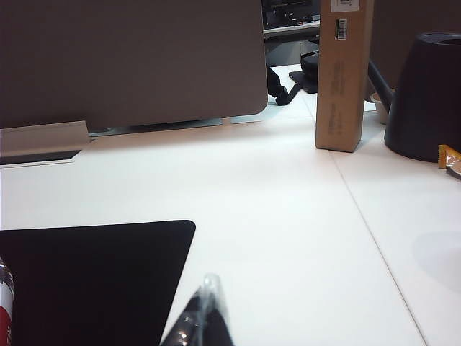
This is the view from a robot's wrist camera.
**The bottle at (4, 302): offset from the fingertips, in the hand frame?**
203 mm to the left, then 174 mm down, then 125 mm forward

